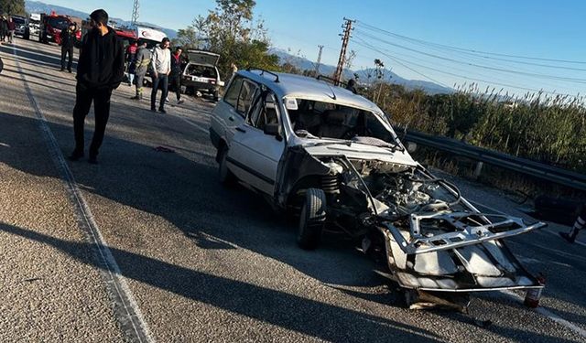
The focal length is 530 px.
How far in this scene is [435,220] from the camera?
517 cm

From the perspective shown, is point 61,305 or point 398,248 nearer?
point 61,305

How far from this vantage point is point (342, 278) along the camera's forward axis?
199 inches

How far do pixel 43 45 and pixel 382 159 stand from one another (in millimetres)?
39725

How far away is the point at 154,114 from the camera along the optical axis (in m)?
14.1

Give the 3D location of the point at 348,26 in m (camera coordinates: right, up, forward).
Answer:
(4.40, 11.58, 42.25)

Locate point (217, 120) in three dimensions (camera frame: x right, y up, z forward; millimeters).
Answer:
(-1203, 816, 8461)

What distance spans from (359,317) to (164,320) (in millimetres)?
1543

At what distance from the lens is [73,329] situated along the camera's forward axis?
11.2 ft

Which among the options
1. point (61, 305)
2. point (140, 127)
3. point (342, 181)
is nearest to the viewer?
point (61, 305)

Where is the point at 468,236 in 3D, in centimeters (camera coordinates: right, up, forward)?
(157, -58, 477)

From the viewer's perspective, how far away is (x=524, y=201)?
11.0 m

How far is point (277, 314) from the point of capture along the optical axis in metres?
4.10

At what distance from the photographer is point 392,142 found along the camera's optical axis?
7164 millimetres

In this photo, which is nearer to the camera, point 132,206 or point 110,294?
point 110,294

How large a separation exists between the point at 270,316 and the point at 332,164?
2278 millimetres

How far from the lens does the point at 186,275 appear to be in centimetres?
448

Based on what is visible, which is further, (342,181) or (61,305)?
(342,181)

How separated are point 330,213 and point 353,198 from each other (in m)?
0.29

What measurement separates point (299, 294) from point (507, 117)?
13824 millimetres

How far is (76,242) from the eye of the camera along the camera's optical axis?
4.74 meters

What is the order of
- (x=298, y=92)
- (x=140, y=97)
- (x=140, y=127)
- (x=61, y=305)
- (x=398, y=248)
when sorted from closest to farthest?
(x=61, y=305) → (x=398, y=248) → (x=298, y=92) → (x=140, y=127) → (x=140, y=97)

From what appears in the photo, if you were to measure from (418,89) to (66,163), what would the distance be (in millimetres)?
19157
